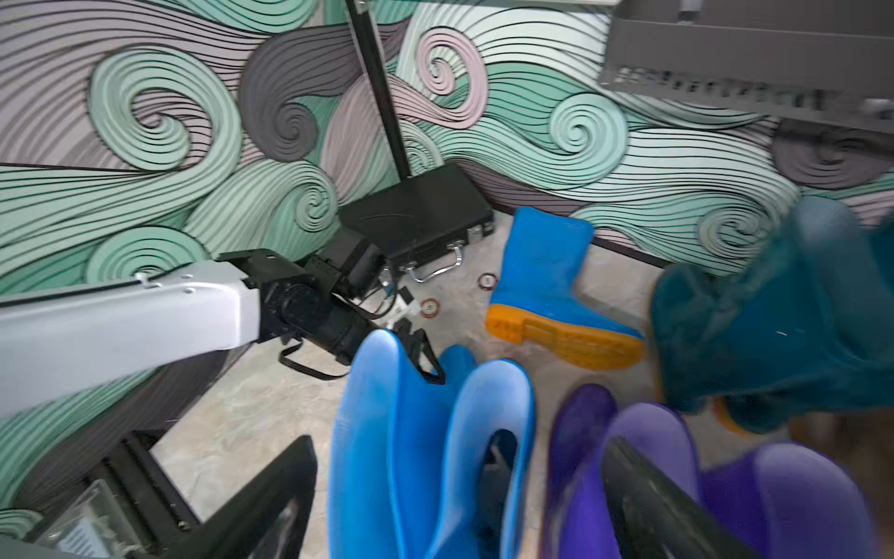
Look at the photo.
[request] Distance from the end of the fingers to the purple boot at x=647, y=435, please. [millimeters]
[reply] The purple boot at x=647, y=435 is located 169 mm from the end effector's fingertips.
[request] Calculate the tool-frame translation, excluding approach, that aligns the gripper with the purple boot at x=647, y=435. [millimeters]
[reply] In the gripper frame, pointing the fingers straight at the purple boot at x=647, y=435 calls for a shift of 123 mm right and 87 mm down.
